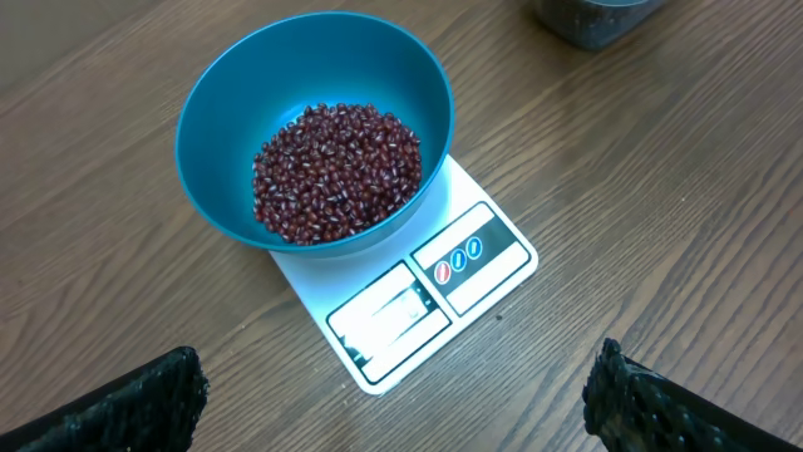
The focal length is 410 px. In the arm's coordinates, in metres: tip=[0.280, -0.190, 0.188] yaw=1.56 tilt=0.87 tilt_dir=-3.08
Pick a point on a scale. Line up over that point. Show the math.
Scale: pixel (392, 296)
Spot straight below the gripper: (426, 393)
Offset right in the picture ≈ -0.022 m
Offset up in the picture ≈ 0.062 m
Picture right, in the arm's axes = (cos(yaw), sin(yaw)) = (cos(1.56), sin(1.56)) = (0.011, 1.000)
Picture up, in the arm's axes = (-sin(yaw), cos(yaw)) = (-1.000, 0.011)
Move = offset right × picture right + offset up × picture up = -0.022 × (0.011, 1.000) + 0.062 × (-1.000, 0.011) = (-0.062, -0.021) m
Target = tip + move = (0.280, -0.190) + (-0.062, -0.021) = (0.218, -0.211) m
Distance to move = √((-0.062)² + (-0.021)²) = 0.065 m
Lined up before the move (within 0.02 m)? 0.065 ≥ 0.02, so no
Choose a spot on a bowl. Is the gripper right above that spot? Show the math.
Bowl: pixel (333, 57)
Spot straight below the gripper: (426, 393)
Offset right in the picture ≈ -0.061 m
Offset up in the picture ≈ 0.224 m
Picture right, in the arm's axes = (cos(yaw), sin(yaw)) = (cos(1.56), sin(1.56)) = (0.011, 1.000)
Picture up, in the arm's axes = (-sin(yaw), cos(yaw)) = (-1.000, 0.011)
Move = offset right × picture right + offset up × picture up = -0.061 × (0.011, 1.000) + 0.224 × (-1.000, 0.011) = (-0.225, -0.059) m
Target = tip + move = (0.280, -0.190) + (-0.225, -0.059) = (0.055, -0.249) m
Distance to move = √((-0.225)² + (-0.059)²) = 0.233 m
Lined up (within 0.02 m)? 0.233 ≥ 0.02, so no
